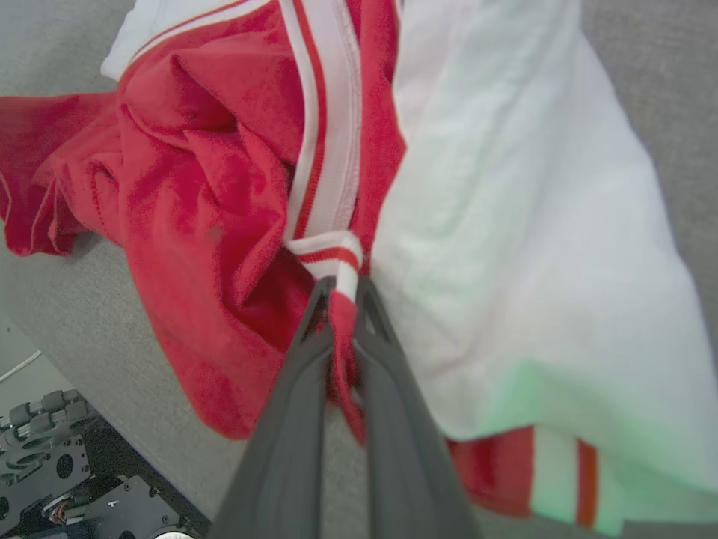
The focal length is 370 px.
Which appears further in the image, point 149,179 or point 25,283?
point 25,283

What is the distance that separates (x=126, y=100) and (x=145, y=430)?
0.144m

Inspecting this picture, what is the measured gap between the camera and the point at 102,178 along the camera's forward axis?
146mm

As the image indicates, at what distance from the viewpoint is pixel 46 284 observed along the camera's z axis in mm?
195

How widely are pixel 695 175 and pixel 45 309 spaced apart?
0.298 m

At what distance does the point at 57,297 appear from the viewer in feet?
0.624

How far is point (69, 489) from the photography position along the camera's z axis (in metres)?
0.351

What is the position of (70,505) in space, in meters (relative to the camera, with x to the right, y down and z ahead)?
(-0.313, 0.257, 0.367)

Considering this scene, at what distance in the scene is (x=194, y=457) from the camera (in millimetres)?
150

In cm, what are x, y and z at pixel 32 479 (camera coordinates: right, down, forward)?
(-35.3, 22.8, 36.1)

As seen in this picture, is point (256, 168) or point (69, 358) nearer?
point (256, 168)

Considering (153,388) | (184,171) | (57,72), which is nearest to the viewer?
(184,171)

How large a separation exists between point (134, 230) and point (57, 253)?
3.96 inches

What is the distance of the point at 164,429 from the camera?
15.8 cm

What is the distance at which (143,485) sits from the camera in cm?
36.4

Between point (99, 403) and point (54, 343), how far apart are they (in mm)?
48

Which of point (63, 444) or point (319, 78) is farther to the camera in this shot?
point (63, 444)

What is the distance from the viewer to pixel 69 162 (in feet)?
0.488

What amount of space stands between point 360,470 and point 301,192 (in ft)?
0.313

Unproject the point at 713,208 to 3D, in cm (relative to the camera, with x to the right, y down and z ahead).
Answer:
(10.8, -1.8, 11.1)

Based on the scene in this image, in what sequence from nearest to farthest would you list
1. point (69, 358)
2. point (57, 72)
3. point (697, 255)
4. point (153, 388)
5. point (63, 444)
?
1. point (697, 255)
2. point (153, 388)
3. point (69, 358)
4. point (57, 72)
5. point (63, 444)

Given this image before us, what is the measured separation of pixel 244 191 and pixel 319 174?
2.4 centimetres

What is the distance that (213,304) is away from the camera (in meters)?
0.096
